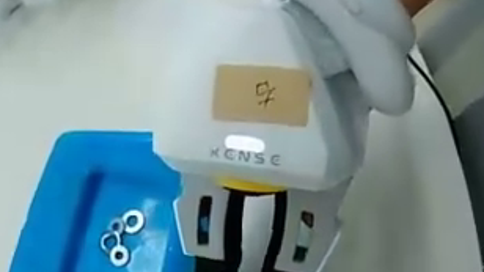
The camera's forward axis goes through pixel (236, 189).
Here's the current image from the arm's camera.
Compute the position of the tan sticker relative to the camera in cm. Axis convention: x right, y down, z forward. (0.3, -2.3, 8.4)
